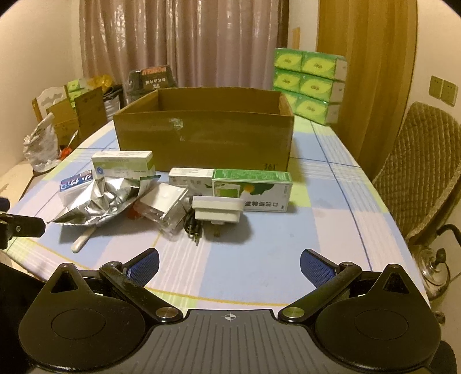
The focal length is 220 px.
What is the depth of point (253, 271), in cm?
24.6
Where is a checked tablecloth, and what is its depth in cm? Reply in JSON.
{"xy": [288, 227], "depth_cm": 30.4}
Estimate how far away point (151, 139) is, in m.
0.37
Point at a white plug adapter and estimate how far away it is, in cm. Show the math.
Position in the image: (217, 209)
Edge pixels: (193, 208), (242, 212)
Size in pixels = √((242 - 193)² + (212 - 208)²) = 49 px
Actual size ≈ 6.0 cm
Depth = focal length · actual size / size in pixels = 220 · 6.0 / 49 = 26.9 cm
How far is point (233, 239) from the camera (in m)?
0.29
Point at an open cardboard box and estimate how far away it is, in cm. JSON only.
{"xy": [205, 138], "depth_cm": 36.0}
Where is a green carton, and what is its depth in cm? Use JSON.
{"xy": [252, 188], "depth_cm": 30.4}
